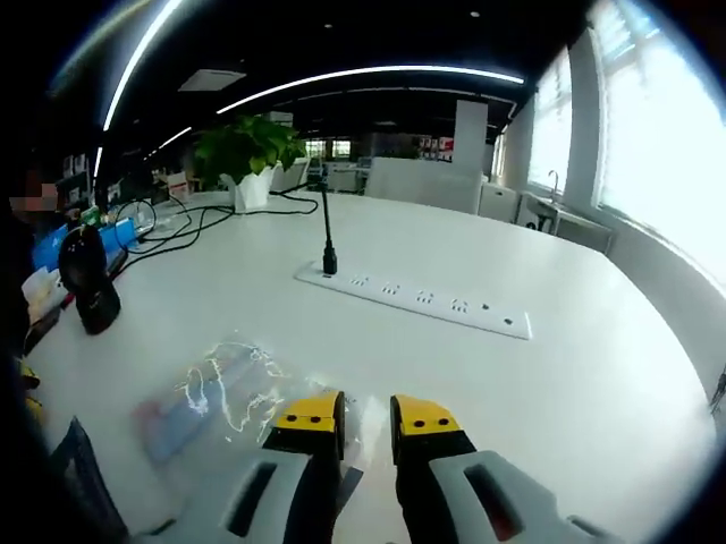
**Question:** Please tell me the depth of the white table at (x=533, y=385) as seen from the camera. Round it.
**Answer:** 16 centimeters

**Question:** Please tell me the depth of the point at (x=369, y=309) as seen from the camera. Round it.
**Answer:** 25 centimeters

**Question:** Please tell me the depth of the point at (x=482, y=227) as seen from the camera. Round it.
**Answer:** 59 centimeters

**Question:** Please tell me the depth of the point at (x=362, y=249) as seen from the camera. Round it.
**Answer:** 39 centimeters

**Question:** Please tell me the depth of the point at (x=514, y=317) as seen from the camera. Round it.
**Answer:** 25 centimeters

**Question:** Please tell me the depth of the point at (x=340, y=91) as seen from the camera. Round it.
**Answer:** 371 centimeters

